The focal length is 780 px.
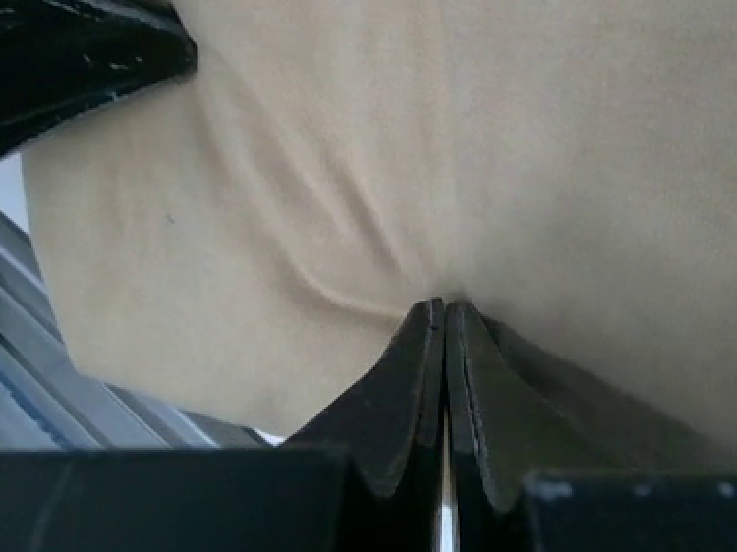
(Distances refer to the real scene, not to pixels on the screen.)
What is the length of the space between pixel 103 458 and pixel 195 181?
157 mm

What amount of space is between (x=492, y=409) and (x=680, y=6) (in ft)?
0.198

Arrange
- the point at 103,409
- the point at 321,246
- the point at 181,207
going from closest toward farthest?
the point at 321,246 < the point at 181,207 < the point at 103,409

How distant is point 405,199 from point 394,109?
0.017 m

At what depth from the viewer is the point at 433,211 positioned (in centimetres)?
13.9

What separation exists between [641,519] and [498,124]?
9.7 centimetres

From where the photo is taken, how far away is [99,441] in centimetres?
29.4

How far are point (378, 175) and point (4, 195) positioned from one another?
0.194 meters

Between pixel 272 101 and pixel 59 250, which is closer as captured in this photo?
pixel 272 101

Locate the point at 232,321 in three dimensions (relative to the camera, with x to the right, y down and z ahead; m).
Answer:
(-0.031, 0.010, 0.185)

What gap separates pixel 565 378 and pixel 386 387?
4.5 cm

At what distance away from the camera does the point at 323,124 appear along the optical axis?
0.153 metres

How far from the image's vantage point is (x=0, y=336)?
0.329 meters

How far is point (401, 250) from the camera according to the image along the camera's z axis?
148mm

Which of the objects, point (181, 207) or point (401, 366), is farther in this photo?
point (181, 207)

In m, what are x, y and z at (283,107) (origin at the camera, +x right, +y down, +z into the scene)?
(-0.017, -0.035, 0.160)

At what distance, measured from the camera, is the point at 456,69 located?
125 millimetres

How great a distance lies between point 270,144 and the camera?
6.52 inches

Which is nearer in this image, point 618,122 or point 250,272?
point 618,122

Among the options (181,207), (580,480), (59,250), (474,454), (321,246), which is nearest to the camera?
(580,480)

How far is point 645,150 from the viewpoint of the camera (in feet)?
0.352

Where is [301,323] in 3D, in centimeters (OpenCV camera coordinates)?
(-1.4, 1.0, 17.1)

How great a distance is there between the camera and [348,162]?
15.1 centimetres
